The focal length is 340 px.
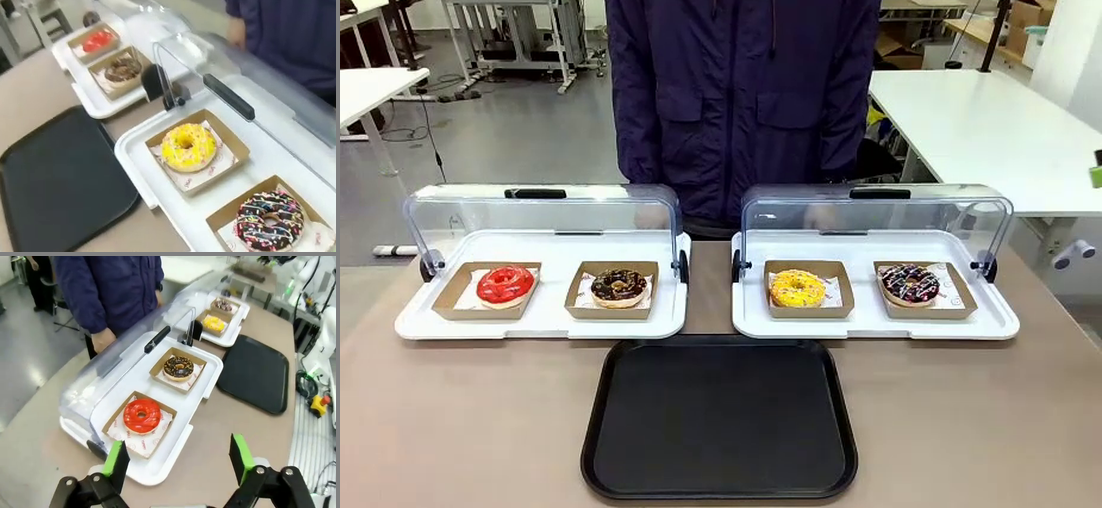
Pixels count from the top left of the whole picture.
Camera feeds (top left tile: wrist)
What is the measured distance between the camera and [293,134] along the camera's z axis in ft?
1.105

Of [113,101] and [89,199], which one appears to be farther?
[113,101]

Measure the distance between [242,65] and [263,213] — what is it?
209 millimetres

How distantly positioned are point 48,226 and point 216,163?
31.8 cm

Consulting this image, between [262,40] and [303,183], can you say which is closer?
[303,183]

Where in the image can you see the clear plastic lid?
[294,126]

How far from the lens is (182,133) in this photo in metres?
0.584

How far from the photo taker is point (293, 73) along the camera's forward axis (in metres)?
0.665

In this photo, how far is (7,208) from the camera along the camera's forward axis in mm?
619

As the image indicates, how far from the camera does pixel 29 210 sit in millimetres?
604

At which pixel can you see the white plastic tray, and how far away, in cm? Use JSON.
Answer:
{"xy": [176, 215], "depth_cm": 50.8}

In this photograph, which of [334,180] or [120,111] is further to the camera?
[120,111]

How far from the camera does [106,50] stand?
2.974 ft

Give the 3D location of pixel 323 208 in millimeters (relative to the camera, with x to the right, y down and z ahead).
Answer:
(226, 121, 451)

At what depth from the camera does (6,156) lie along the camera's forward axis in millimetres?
733

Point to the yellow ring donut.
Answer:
[189, 147]

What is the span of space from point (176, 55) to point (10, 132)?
527 mm

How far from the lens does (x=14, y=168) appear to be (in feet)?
2.304

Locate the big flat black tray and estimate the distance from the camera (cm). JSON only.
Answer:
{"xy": [58, 182], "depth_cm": 63.5}

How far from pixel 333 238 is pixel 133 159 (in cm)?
36.5

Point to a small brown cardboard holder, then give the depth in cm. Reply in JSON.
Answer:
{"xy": [221, 217], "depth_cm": 46.8}

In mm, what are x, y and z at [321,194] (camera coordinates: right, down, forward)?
(231, 102, 471)
